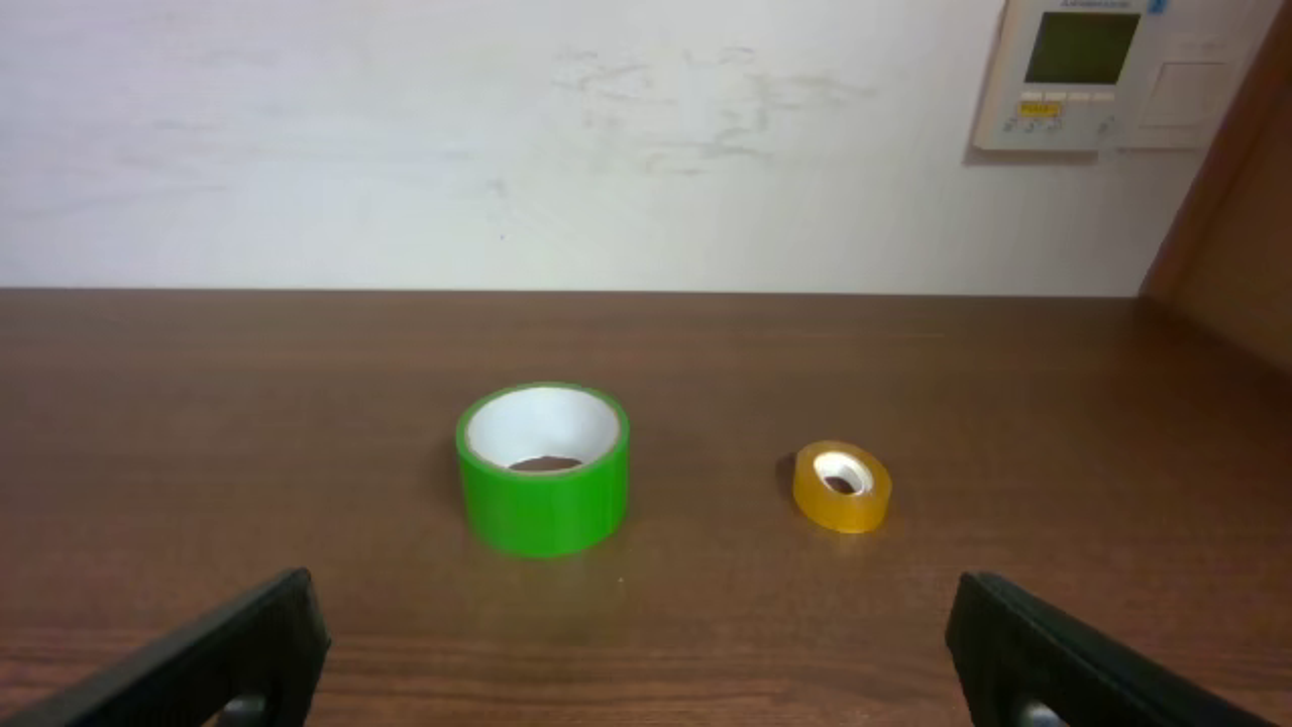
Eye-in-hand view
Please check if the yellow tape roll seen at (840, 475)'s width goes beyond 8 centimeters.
nope
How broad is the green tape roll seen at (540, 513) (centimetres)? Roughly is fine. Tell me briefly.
Roughly 8 centimeters.
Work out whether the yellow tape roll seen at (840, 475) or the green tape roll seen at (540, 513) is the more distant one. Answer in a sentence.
The yellow tape roll, it's more distant.
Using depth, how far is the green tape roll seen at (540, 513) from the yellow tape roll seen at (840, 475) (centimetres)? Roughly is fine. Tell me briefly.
Somewhere around 18 centimeters.
